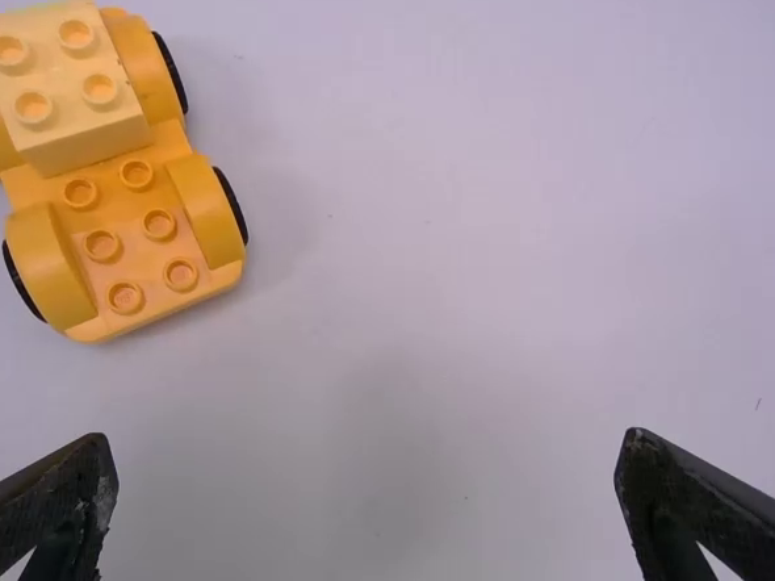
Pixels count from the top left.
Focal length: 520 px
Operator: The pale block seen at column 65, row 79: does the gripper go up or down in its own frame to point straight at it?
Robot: Up.
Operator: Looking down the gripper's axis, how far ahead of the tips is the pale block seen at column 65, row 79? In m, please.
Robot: Around 0.069 meters.
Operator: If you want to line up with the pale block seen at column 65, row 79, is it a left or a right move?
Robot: Left.
